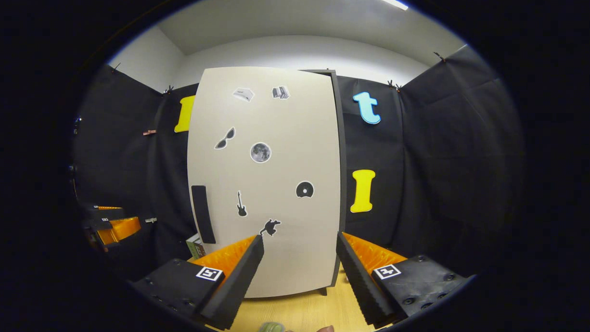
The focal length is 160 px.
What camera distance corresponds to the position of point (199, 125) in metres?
0.298

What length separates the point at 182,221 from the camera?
2.040 ft

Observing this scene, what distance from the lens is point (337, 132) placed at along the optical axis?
14.64 inches

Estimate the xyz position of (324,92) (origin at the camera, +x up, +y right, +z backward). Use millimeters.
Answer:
(225, 79, -369)

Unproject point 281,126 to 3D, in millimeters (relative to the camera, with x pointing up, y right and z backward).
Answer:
(104, -32, -343)

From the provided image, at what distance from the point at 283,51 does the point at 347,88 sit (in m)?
0.573

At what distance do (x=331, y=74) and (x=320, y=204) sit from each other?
416 millimetres

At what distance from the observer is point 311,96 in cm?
36.1

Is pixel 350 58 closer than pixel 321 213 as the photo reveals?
No

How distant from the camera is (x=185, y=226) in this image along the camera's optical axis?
0.625m

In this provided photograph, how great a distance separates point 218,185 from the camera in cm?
30.9

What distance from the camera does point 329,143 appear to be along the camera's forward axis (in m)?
0.368

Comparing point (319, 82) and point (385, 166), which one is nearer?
point (319, 82)

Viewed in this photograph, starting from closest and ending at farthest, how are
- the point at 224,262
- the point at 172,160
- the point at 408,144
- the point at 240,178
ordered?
the point at 224,262, the point at 240,178, the point at 172,160, the point at 408,144

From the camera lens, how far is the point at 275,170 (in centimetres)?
33.8

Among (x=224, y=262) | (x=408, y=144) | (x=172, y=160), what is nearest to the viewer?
(x=224, y=262)

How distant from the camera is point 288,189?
13.52 inches

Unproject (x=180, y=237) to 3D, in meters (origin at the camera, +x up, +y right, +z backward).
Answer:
(-0.449, -0.643, -0.590)

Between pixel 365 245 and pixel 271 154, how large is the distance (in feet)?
0.913

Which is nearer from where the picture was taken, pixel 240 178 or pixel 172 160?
pixel 240 178

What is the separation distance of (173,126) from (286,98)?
0.708 m

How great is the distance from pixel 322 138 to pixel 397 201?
962mm

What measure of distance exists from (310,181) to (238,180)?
0.530ft
